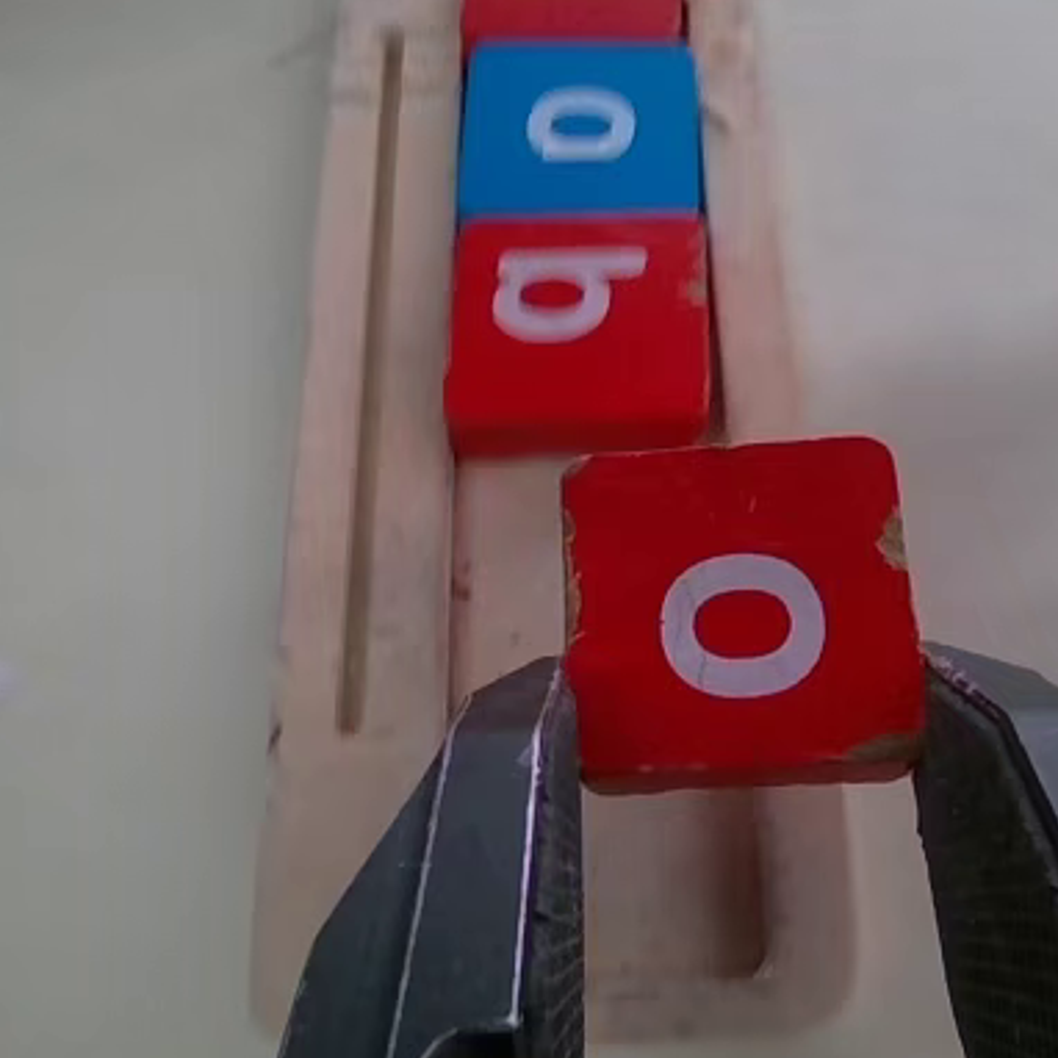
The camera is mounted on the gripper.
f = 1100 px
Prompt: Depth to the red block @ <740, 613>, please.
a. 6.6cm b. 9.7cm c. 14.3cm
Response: b

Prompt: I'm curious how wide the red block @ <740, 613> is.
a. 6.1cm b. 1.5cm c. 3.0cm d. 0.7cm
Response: c

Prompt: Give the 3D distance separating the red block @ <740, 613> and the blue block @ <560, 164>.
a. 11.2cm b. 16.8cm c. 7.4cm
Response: c

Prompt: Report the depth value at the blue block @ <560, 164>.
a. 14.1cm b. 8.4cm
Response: a

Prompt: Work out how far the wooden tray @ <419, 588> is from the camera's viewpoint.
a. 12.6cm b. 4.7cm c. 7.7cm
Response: a

